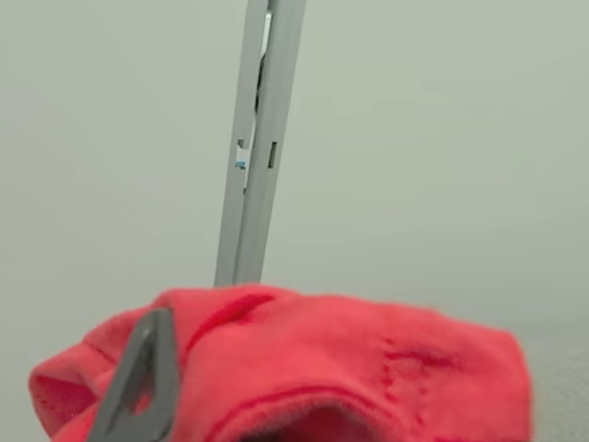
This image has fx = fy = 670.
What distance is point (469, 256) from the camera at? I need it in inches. 47.2 inches.
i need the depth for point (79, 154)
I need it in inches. 28.7 inches.
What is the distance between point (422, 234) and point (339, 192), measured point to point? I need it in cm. 19.8 centimetres.
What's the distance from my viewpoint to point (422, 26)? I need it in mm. 980 millimetres.
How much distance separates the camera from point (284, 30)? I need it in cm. 85.3 centimetres.
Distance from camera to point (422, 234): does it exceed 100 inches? Nope.
